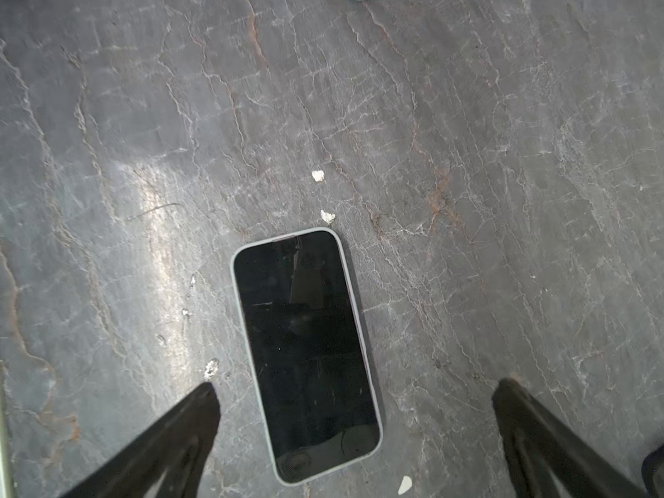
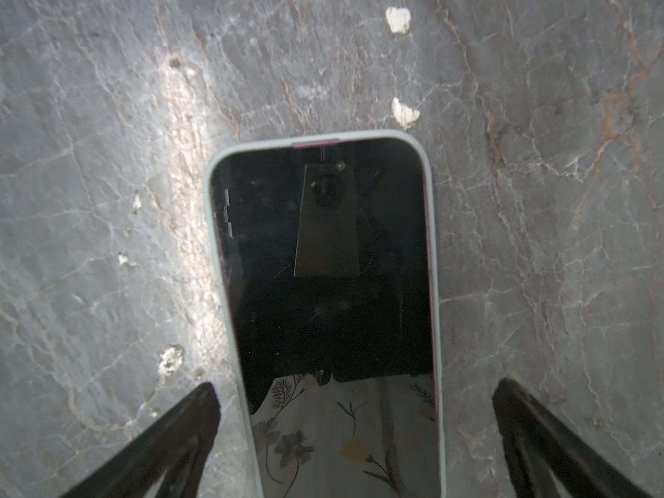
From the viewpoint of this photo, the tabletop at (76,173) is 101 millimeters away.
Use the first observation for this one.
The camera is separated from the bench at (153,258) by 196 millimeters.
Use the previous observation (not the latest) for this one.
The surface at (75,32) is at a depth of 198 millimeters.
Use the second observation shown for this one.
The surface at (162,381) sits 115 millimeters from the camera.
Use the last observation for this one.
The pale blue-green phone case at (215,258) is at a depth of 107 millimeters.
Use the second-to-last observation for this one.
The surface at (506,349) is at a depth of 219 millimeters.
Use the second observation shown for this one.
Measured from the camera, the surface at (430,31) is 96 millimeters away.
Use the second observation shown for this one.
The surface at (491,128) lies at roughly 102 millimeters from the camera.
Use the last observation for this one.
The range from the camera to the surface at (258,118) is 99 millimeters.
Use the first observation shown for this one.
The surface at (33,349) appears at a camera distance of 187 millimeters.
